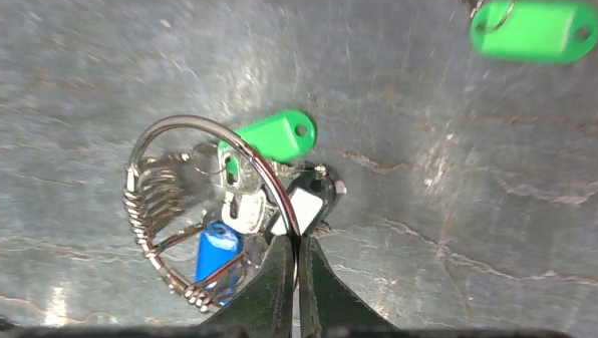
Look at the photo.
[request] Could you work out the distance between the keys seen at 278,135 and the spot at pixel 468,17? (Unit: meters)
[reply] The straight-line distance between the keys seen at 278,135 and the spot at pixel 468,17 is 0.095 meters.
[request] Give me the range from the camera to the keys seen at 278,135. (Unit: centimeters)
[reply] From the viewpoint of this photo, the keys seen at 278,135 is 20.2 centimeters away.
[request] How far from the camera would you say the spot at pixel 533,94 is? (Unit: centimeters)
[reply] The distance between the lens and the spot at pixel 533,94 is 18.3 centimeters.
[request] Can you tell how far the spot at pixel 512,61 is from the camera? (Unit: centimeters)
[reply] The spot at pixel 512,61 appears at a camera distance of 18.2 centimeters.
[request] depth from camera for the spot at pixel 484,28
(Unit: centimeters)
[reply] The spot at pixel 484,28 appears at a camera distance of 17.9 centimeters.
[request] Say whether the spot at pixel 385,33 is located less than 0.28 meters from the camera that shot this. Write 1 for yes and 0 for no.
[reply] 1
